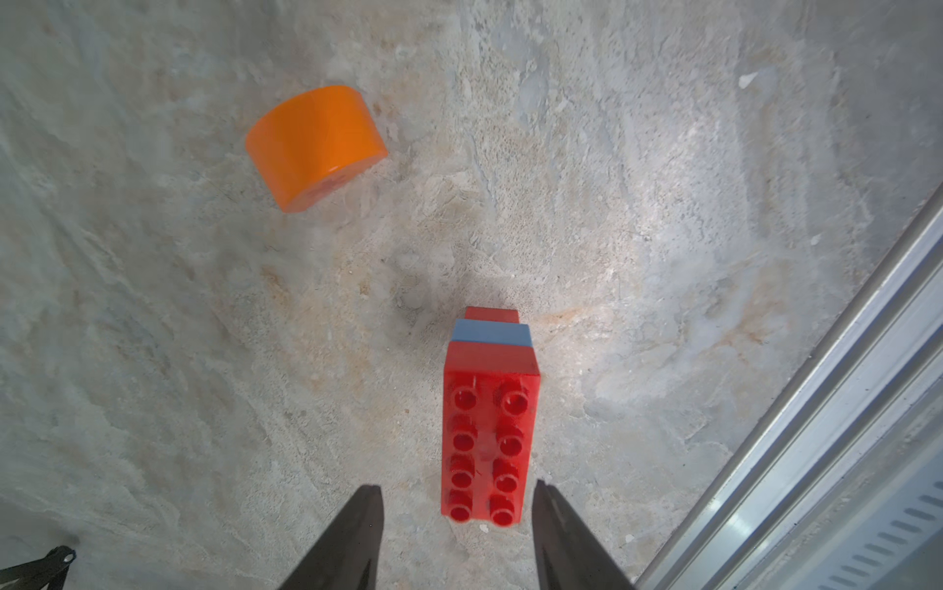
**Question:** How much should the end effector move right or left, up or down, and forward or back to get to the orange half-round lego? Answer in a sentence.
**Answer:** You'd move 6.2 cm to the left, 8.4 cm up and 9.7 cm forward.

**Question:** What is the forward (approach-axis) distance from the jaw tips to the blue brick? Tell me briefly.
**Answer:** Approximately 5.3 cm.

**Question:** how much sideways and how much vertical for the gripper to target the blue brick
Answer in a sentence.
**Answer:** Move 0.6 cm to the right and 2.1 cm up to align with the blue brick.

